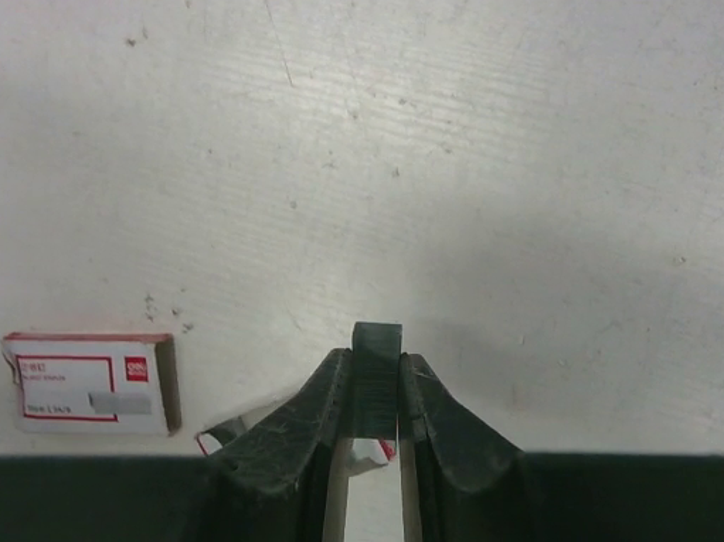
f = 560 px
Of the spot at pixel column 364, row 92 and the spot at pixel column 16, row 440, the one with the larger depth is the spot at pixel column 16, row 440.
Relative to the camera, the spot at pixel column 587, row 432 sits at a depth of 206 millimetres.
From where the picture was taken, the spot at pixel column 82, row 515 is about 31 millimetres away.
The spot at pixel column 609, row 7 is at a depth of 184 millimetres.
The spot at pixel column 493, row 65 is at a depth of 192 millimetres.
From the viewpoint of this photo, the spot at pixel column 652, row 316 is 196 millimetres away.
